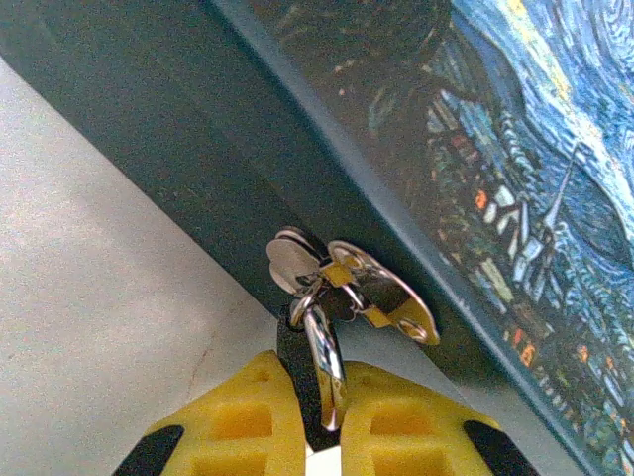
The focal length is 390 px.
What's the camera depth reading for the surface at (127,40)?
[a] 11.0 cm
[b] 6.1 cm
b
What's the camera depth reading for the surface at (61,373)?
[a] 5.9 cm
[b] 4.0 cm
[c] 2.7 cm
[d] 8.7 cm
d
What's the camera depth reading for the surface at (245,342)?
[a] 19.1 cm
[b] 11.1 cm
b
